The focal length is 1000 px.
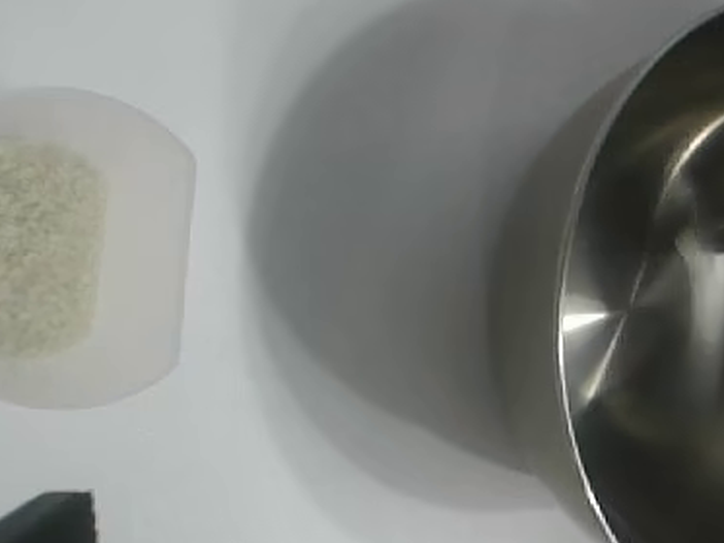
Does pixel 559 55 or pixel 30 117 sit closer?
pixel 30 117

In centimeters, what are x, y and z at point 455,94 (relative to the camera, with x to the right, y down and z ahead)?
(3.3, -6.3, 35.8)

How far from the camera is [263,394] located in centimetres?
33.6

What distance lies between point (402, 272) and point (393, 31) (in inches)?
3.24

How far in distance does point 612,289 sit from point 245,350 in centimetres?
14.1

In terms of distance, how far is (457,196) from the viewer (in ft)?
1.190

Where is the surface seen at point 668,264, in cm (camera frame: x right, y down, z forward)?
(11.9, -0.3, 38.0)

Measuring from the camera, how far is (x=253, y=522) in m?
0.338

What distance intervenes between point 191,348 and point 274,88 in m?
0.088

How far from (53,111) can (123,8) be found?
0.047 m

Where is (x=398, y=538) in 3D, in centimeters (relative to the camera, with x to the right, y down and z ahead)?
(1.3, 9.7, 36.2)

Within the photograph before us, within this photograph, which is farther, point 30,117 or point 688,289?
point 688,289

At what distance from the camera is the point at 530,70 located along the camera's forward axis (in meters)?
0.371

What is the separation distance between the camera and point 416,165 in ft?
1.163

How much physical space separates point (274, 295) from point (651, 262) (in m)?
0.147

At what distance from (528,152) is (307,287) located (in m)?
0.101

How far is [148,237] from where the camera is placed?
300mm

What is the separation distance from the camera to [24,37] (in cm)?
30.5

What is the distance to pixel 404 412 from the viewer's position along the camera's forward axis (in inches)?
14.18

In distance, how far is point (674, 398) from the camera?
0.376 meters
